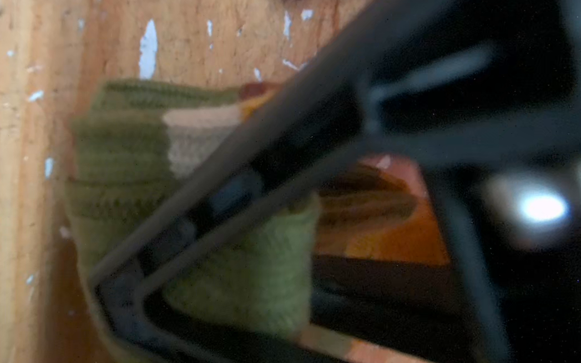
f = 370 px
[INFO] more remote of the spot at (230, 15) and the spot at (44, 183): spot at (230, 15)
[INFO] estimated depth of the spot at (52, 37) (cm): 6.8
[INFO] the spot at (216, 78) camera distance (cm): 10.2
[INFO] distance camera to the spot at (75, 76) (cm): 7.3
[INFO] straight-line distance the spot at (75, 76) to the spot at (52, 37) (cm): 0.9
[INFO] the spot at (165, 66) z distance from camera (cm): 8.9
